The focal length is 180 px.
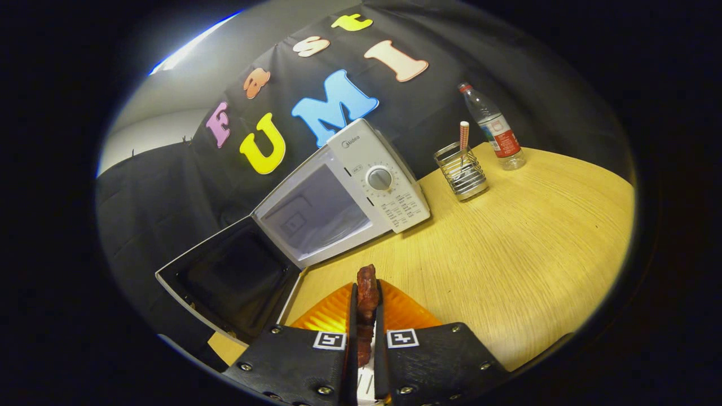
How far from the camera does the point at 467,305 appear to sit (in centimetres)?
13.7

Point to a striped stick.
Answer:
[463,135]

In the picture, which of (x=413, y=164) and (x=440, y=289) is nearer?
(x=440, y=289)

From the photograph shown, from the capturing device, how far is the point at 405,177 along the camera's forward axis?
1.010 feet

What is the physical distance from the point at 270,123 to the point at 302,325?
0.981 metres

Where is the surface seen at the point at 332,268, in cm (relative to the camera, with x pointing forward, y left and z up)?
(41.6, 8.2, -15.9)

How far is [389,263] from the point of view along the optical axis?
0.298 meters

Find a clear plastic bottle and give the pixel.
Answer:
(494, 129)

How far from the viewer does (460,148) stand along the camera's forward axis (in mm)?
280

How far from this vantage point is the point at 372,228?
15.46 inches

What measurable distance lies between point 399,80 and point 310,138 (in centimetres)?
47.5

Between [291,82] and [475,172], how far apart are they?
3.015 ft

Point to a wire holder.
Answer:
(461,172)

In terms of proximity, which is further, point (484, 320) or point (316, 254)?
point (316, 254)

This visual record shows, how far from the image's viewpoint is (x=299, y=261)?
479mm

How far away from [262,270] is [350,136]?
0.386 metres

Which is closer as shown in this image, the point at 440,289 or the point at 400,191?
the point at 440,289

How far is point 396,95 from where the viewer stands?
56.7 cm

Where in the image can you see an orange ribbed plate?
[403, 313]

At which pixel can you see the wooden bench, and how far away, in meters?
(507,254), 0.154 meters

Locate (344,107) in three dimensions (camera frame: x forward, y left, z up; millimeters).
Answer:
(653, 90, 485)

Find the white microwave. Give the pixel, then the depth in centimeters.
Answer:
[361,169], 31.0 centimeters

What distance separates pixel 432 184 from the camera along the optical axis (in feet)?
1.651
